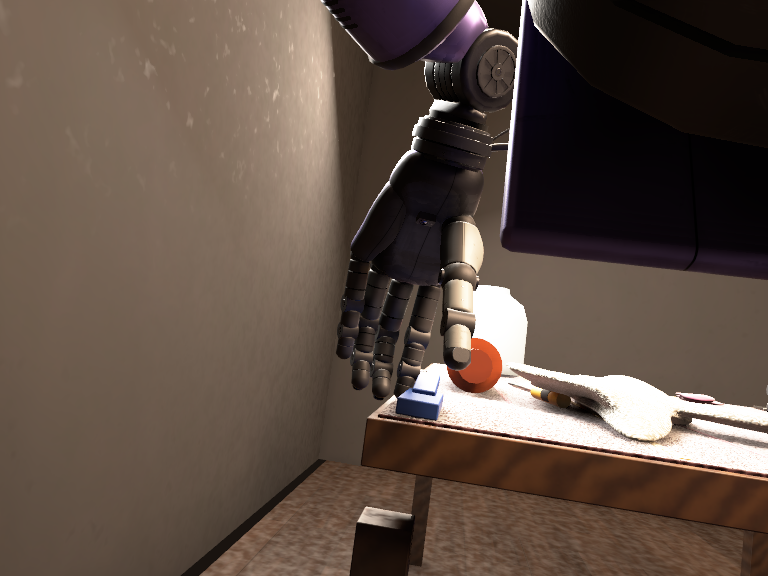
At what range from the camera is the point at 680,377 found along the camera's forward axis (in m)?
3.215

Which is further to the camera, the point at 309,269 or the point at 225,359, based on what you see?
the point at 309,269

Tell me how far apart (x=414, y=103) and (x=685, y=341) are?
2161 millimetres

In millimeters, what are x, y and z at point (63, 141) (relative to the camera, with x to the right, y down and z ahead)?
(-572, -261, 1004)

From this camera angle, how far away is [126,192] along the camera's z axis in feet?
3.951

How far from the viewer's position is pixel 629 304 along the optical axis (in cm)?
328.9

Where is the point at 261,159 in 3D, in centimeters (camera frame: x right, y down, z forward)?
(-42.1, -44.2, 193.4)

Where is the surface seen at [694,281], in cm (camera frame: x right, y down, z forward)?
(179.8, -3.8, 325.6)

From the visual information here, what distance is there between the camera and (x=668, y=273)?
10.757 feet

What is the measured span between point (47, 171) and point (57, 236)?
0.117 m

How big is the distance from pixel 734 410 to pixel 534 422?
13.56 inches

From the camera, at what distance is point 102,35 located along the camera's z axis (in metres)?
1.070

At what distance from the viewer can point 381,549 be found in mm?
596

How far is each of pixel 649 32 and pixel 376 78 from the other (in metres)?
3.739

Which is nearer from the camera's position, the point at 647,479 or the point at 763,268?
the point at 763,268

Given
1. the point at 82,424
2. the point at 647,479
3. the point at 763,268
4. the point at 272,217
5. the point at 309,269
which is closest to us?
the point at 763,268

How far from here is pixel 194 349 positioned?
160.9 cm

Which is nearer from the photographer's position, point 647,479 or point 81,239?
point 647,479

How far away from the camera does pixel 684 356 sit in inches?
126.90

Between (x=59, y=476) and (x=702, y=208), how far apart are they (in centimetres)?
124.9

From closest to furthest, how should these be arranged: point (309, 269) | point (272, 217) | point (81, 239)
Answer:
point (81, 239), point (272, 217), point (309, 269)

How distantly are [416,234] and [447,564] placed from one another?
1.768m

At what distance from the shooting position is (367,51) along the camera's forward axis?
0.563 metres
